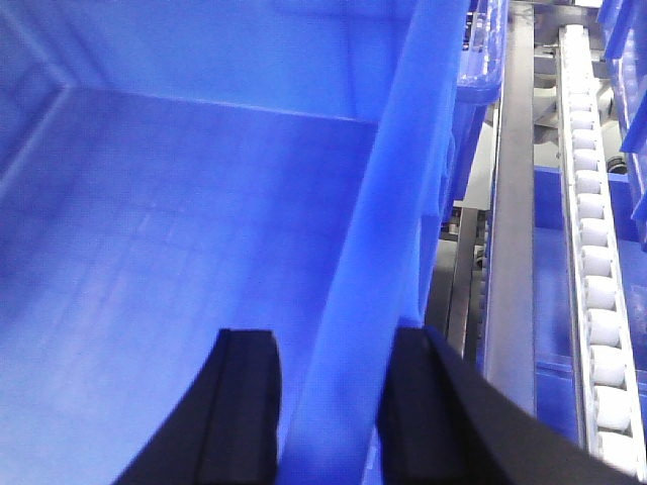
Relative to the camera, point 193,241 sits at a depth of 30.7 centimeters.
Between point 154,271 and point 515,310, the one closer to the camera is point 154,271.
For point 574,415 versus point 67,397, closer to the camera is point 67,397.
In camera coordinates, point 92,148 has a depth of 35.3 centimeters.
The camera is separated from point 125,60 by 36.0 centimeters.
